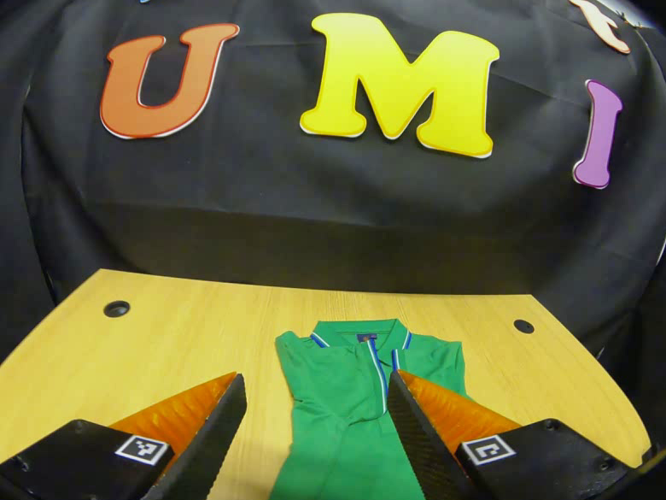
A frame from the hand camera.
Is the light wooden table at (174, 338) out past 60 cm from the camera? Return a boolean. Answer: false
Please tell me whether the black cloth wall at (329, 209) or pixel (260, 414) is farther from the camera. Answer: the black cloth wall at (329, 209)
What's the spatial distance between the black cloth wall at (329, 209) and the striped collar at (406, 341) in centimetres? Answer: 26.0 cm
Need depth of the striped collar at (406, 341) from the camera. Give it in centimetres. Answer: 39.0 cm
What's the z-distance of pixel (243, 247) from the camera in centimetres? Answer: 44.0 cm
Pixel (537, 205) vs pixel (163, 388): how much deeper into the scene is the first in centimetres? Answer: 18.6 cm
